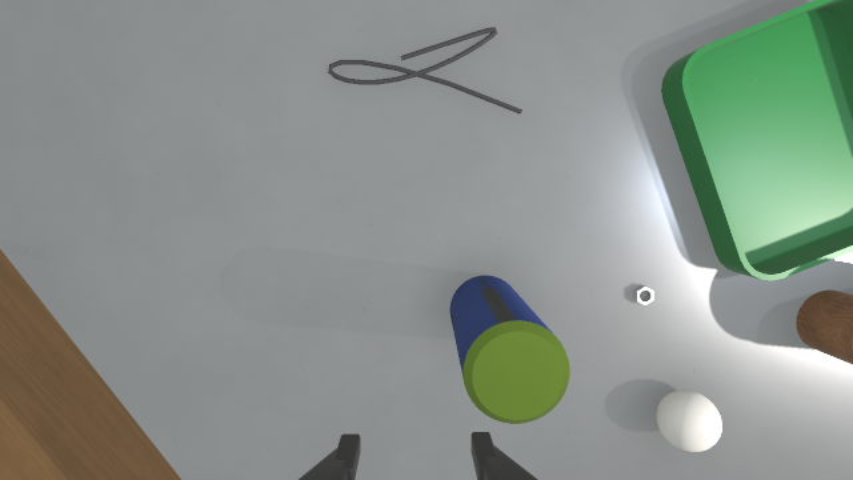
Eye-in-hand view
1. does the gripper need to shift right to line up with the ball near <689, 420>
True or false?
true
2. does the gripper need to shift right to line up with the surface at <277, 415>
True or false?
false
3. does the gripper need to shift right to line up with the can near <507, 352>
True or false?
true
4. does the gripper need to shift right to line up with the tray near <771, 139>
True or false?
true
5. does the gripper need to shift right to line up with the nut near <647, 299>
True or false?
true
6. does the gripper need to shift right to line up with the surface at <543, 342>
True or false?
true
